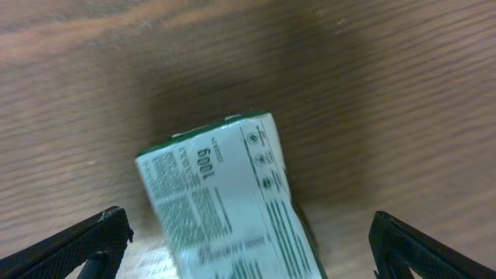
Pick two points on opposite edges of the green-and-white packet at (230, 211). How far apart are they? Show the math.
Real size ≈ 4.8 cm
Endpoints: (164, 234), (290, 192)
Apparent size = √((290 - 164)² + (234 - 192)²) = 133 px
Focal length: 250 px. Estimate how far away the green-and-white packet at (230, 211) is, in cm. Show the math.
Distance from the camera = focal length × real size / apparent size = 250 × 4.8 / 133 = 9.0 cm
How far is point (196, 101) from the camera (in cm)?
12.3
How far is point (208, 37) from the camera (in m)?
0.12
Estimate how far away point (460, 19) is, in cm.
12.7
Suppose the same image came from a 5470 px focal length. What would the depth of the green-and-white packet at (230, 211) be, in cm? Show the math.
Distance from the camera = focal length × real size / apparent size = 5470 × 4.8 / 133 = 197.4 cm
